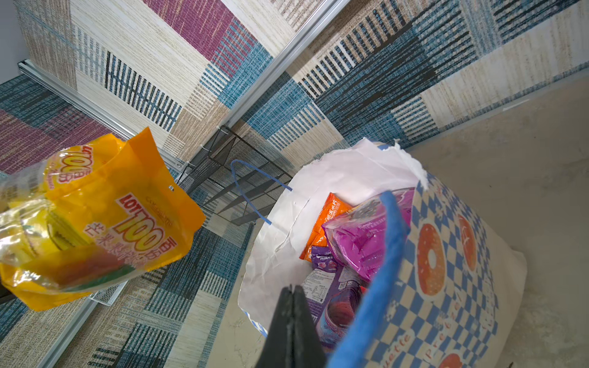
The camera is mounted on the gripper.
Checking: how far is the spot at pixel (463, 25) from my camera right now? Roughly 38.6 centimetres
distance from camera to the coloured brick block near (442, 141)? Can't see any coloured brick block
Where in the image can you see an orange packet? (328, 216)
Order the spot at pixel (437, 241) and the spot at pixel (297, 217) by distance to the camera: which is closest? The spot at pixel (437, 241)
